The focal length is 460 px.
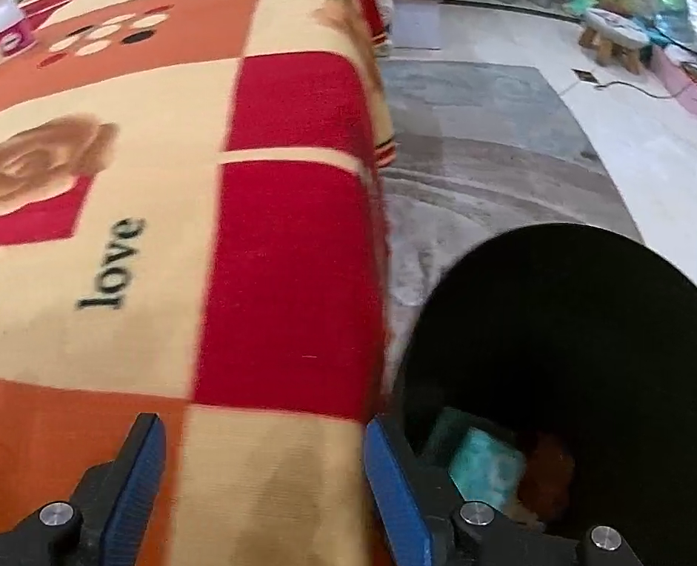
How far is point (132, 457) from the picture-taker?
0.088 meters

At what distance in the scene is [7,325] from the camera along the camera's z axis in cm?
17.3

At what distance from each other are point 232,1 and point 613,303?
43.5 centimetres

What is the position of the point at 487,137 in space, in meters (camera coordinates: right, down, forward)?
(0.342, -0.345, 1.027)

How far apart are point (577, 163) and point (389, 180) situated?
1.585 feet

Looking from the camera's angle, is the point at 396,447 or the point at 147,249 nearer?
the point at 396,447

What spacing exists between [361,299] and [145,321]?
0.090m

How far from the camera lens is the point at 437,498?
3.35 inches

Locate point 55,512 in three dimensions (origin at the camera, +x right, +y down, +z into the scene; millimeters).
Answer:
(-53, 43, 64)

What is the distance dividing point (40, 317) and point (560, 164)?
107.4 cm

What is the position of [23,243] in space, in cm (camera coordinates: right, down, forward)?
(-17.7, -2.5, 20.5)

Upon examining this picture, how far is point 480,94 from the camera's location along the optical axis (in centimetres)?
115.2

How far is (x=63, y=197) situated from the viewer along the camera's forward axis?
0.741 feet

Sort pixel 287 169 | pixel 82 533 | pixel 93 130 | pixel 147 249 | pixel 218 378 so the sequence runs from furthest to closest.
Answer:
pixel 93 130 → pixel 287 169 → pixel 147 249 → pixel 218 378 → pixel 82 533

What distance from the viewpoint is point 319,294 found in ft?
0.603

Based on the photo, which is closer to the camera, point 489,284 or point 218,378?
point 218,378

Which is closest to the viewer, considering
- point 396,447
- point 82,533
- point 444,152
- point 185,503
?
point 82,533

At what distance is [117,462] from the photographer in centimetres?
8.5

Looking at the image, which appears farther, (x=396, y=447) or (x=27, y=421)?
(x=27, y=421)

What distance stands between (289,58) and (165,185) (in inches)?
5.90

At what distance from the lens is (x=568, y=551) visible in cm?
7.2

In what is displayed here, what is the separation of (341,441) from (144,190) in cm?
16.6

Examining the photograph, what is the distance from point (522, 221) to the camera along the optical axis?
866mm
